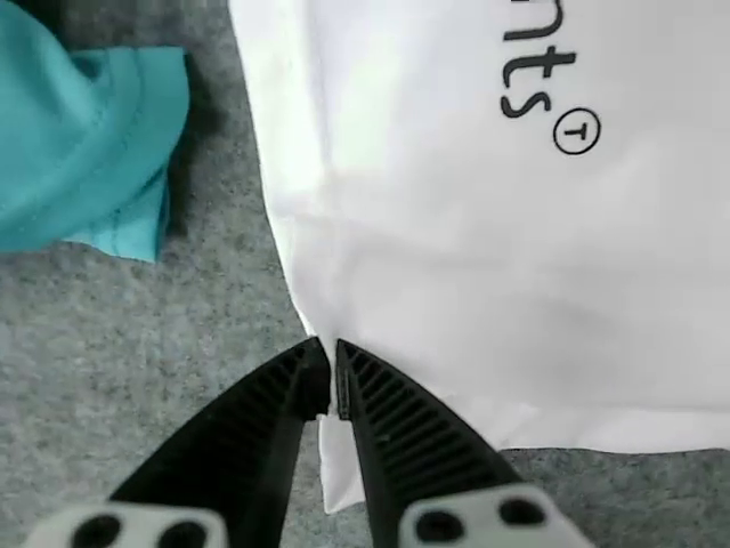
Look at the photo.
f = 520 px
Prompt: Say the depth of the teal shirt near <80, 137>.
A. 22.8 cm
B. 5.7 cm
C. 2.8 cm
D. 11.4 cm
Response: D. 11.4 cm

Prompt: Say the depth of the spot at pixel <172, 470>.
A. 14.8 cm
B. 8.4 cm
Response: B. 8.4 cm

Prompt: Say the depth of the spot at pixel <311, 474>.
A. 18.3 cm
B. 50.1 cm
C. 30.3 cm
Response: A. 18.3 cm

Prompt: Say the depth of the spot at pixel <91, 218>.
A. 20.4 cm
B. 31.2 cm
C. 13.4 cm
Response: C. 13.4 cm

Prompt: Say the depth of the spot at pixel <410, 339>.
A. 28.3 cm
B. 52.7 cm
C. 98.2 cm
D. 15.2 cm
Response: D. 15.2 cm

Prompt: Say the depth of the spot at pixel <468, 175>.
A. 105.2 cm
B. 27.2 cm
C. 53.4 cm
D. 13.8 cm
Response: D. 13.8 cm

